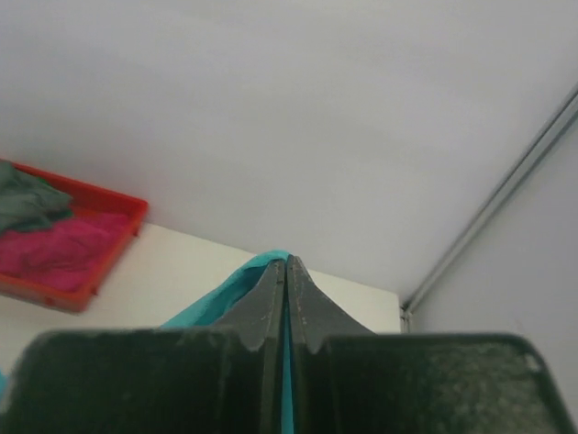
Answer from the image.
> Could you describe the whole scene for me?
A dark gripper reaches in from the bottom of the view over a pale, cream-coloured surface, with teal fabric at its tip. To the left is a red bin holding dark green and magenta-pink cloth. Plain light grey walls or panels stand behind, with a metallic strip running along the right side.
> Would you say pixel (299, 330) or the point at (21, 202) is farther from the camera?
The point at (21, 202), I'd say.
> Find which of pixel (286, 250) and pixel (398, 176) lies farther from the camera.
Pixel (286, 250) is further away.
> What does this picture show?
It shows a dark gripper with teal fabric at its tip, above a pale surface with a red bin of cloth off to the left.
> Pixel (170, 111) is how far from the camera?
Around 71.0 centimeters.
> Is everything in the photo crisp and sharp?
No, the image looks soft, and the bin and cloth on the left are blurry.
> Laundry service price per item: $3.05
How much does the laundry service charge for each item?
The laundry service charges $3.05 per item.
